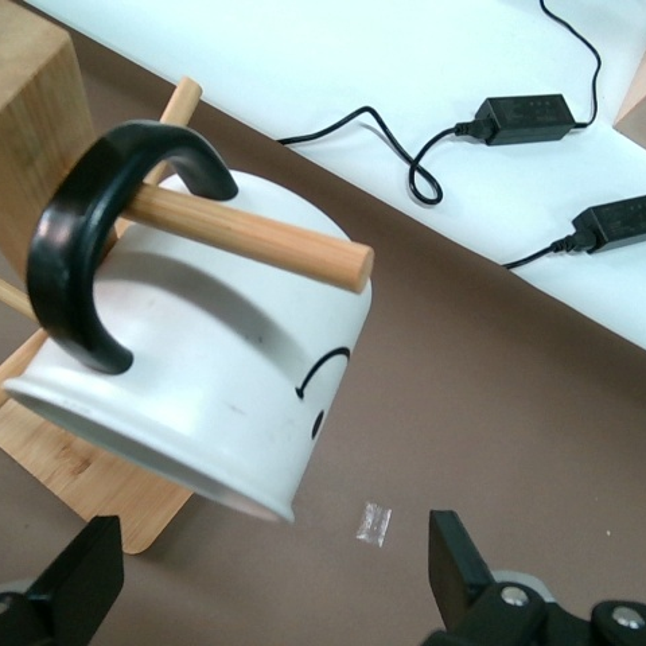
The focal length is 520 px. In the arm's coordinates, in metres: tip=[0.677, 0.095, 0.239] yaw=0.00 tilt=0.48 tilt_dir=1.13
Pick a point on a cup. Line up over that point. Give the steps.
Cup: at (194, 360)
Where the gripper would land: (278, 525)
Gap right in the picture ≈ -0.028 m
Gap up in the picture ≈ 0.040 m
Picture right, in the arm's axes = (cos(yaw), sin(yaw)) = (cos(0.00), sin(0.00)) = (1.000, 0.000)
Picture up, in the arm's axes = (-sin(yaw), cos(yaw)) = (0.000, 1.000)
Move = gap right × picture right + gap up × picture up = -0.028 × (1.000, 0.000) + 0.040 × (0.000, 1.000) = (-0.028, 0.040) m
Goal = tip + move = (0.677, 0.095) + (-0.028, 0.040) = (0.649, 0.135) m
Distance to move = √((-0.028)² + 0.040²) = 0.049 m
Lined up already (within 0.02 m)? 0.049 ≥ 0.02, so no
